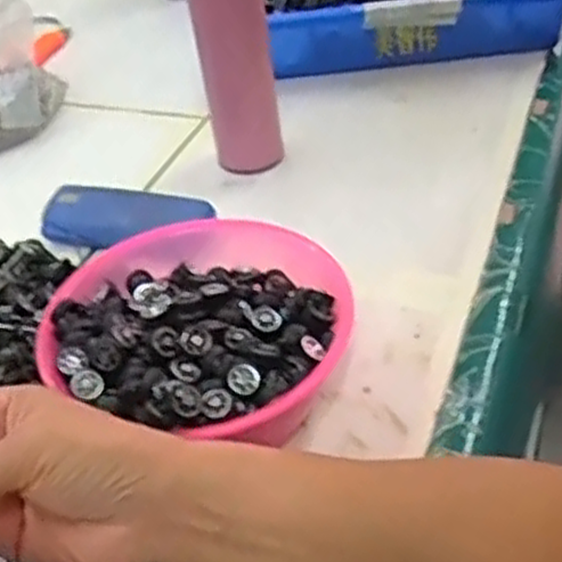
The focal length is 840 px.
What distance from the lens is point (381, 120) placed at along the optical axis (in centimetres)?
78.4

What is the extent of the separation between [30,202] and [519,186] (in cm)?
45.1

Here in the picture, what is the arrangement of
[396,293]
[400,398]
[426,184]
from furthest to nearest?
[426,184] > [396,293] > [400,398]

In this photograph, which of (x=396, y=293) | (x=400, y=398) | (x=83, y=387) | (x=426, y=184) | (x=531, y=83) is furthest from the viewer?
(x=531, y=83)

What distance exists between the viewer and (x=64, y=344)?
0.52 metres

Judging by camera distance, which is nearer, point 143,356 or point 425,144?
point 143,356

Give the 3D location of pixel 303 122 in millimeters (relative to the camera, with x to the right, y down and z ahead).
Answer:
(22, -153, 813)

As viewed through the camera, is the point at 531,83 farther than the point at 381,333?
Yes

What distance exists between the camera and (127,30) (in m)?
1.10

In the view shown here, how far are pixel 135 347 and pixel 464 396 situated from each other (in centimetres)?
21.8

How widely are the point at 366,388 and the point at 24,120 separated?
51.0 cm

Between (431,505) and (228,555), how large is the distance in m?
0.09

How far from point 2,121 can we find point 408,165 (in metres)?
0.42

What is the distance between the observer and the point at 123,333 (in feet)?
1.65

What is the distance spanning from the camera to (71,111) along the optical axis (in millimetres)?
935

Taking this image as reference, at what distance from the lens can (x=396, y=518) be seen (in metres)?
0.36

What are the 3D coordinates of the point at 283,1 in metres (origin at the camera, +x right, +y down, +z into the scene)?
(0.003, -0.330, 0.988)

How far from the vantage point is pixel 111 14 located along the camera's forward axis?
3.764 ft

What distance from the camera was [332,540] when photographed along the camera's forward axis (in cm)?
36.2

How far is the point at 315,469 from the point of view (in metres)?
0.38

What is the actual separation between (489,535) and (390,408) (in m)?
0.20

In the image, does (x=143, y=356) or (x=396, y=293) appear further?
(x=396, y=293)

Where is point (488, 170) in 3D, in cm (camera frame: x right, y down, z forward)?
(18.6, -9.9, 74.9)
